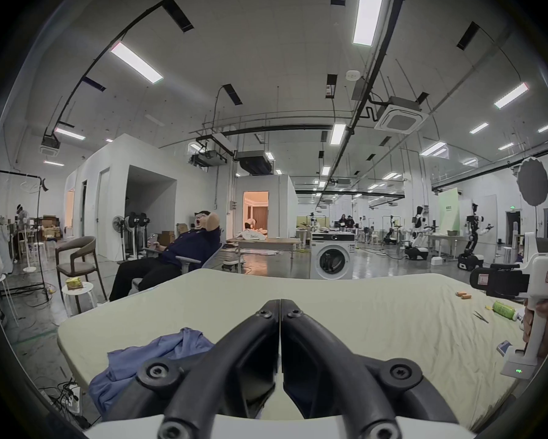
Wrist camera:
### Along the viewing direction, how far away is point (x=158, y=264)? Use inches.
49.2 in

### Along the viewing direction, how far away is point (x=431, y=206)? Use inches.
206.4 in

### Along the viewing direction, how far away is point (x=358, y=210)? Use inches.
314.6 in

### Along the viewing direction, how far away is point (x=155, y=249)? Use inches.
59.5 in

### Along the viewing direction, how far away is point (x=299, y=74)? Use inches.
155.9 in

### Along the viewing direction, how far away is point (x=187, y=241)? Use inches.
61.8 in

